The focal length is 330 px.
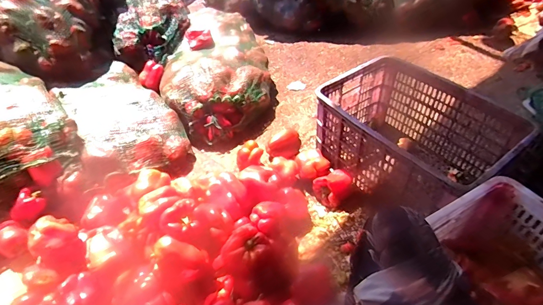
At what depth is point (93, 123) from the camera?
1162 mm

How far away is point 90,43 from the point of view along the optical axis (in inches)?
53.68

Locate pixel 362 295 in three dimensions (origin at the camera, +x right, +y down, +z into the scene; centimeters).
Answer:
(13.2, 20.8, 48.5)

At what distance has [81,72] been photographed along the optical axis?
131.7 cm

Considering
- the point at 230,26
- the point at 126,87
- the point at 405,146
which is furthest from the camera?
the point at 230,26

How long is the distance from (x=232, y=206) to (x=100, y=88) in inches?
30.64

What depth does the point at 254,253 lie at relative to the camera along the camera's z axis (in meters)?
0.806

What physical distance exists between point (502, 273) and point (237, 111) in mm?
953

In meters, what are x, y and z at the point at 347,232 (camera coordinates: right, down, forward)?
(0.230, 0.242, 1.011)

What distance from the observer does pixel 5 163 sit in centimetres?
96.8

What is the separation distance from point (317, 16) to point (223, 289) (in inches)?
60.86

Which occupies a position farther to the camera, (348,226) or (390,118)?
(390,118)

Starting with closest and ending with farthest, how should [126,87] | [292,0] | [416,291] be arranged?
1. [416,291]
2. [126,87]
3. [292,0]

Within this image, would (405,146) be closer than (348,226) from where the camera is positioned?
No

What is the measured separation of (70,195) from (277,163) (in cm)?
66.4

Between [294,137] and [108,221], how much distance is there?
68.6cm

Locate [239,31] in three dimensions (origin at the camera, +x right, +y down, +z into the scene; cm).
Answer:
(-15.5, -58.0, 159.4)

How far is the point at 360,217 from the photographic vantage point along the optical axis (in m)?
1.064

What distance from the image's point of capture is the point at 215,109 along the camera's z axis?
127.5 centimetres

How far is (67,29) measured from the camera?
126.4 cm

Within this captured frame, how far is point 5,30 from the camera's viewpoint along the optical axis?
1.185 m

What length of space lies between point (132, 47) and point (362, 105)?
0.997m

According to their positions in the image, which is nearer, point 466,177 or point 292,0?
point 466,177
